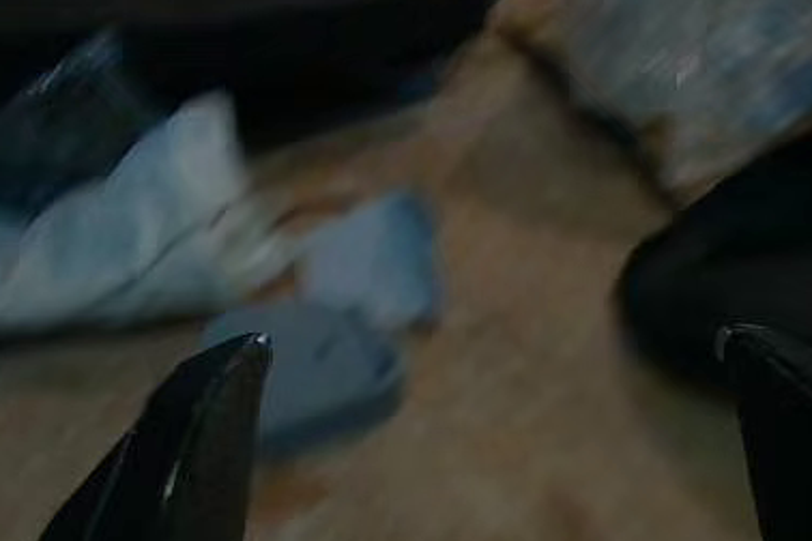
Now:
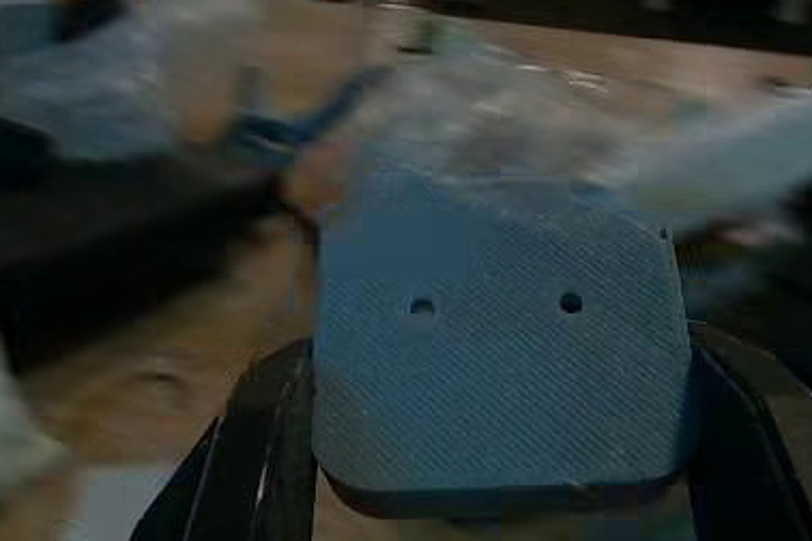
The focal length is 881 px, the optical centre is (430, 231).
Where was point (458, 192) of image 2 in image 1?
moved
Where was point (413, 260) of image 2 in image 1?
moved
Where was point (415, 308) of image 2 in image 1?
moved
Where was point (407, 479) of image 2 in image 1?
moved
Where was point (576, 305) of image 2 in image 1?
moved
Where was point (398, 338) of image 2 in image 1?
moved
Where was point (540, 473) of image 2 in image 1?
moved
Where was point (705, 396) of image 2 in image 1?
on the gripper
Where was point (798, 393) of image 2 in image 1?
on the gripper
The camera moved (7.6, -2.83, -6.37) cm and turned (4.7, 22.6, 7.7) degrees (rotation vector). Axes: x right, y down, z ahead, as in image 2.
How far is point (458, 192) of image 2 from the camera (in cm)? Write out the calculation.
Match in image 1: it moved, so can't triangulate
Depth by eye ≈ 11.5 cm
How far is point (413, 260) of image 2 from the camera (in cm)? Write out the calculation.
Match in image 1: it moved, so can't triangulate
Depth by eye ≈ 10.9 cm
